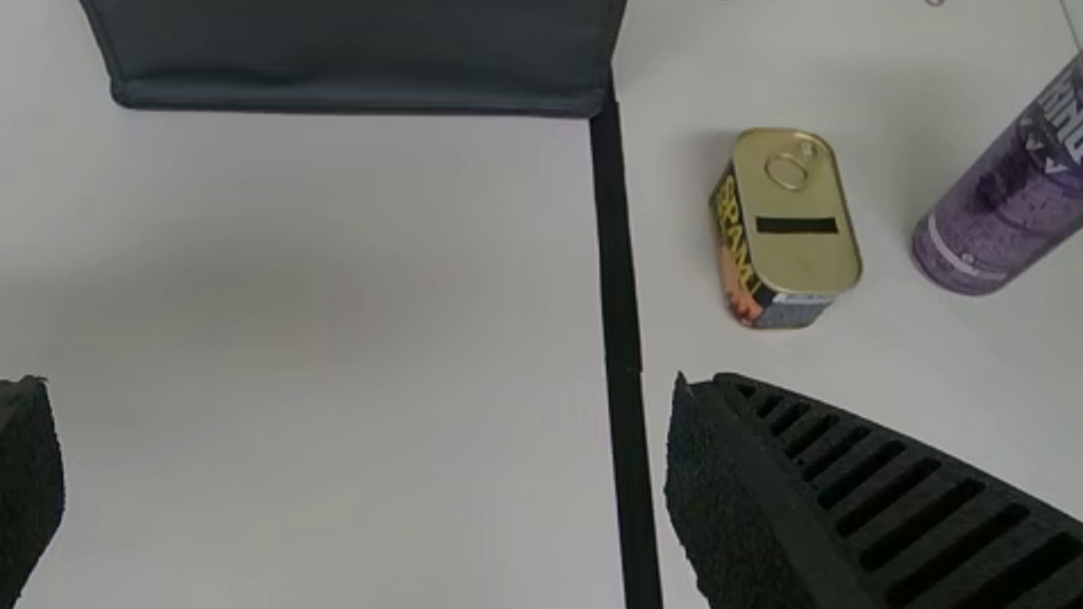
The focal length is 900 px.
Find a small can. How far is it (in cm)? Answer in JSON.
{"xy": [782, 221], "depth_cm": 46.1}
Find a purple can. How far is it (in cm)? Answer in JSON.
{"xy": [1075, 151], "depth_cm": 39.2}
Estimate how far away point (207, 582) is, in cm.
42.1
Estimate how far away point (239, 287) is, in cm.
48.8
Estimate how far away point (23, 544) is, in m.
0.104
